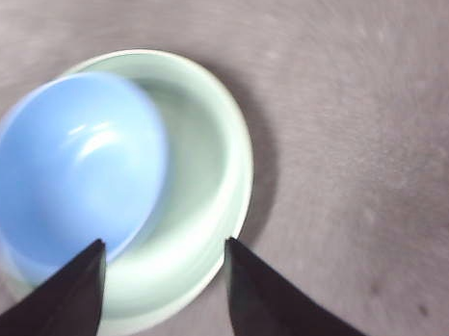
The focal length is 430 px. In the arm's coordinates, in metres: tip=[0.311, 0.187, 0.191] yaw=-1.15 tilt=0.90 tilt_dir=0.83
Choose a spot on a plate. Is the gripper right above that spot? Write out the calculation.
Plate: pixel (208, 169)
Spot straight below the gripper: (283, 303)
Offset right in the image ≈ -0.038 m
Offset up in the image ≈ 0.085 m
Image right, in the arm's axes = (cos(yaw), sin(yaw)) = (cos(-1.15), sin(-1.15)) = (0.408, -0.913)
Image up, in the arm's axes = (-sin(yaw), cos(yaw)) = (0.913, 0.408)
Move = offset right × image right + offset up × image up = -0.038 × (0.408, -0.913) + 0.085 × (0.913, 0.408) = (0.062, 0.069) m
Goal = tip + move = (0.311, 0.187) + (0.062, 0.069) = (0.373, 0.256) m
Distance to move = √(0.062² + 0.069²) = 0.093 m
Lined up (within 0.02 m)? 0.093 ≥ 0.02, so no
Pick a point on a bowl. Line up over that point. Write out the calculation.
Bowl: pixel (73, 169)
Spot straight below the gripper: (283, 303)
Offset right in the image ≈ -0.142 m
Offset up in the image ≈ 0.099 m
Image right, in the arm's axes = (cos(yaw), sin(yaw)) = (cos(-1.15), sin(-1.15)) = (0.408, -0.913)
Image up, in the arm's axes = (-sin(yaw), cos(yaw)) = (0.913, 0.408)
Move = offset right × image right + offset up × image up = -0.142 × (0.408, -0.913) + 0.099 × (0.913, 0.408) = (0.032, 0.170) m
Goal = tip + move = (0.311, 0.187) + (0.032, 0.170) = (0.343, 0.357) m
Distance to move = √(0.032² + 0.170²) = 0.173 m
Lined up before the move (within 0.02 m)? 0.173 ≥ 0.02, so no
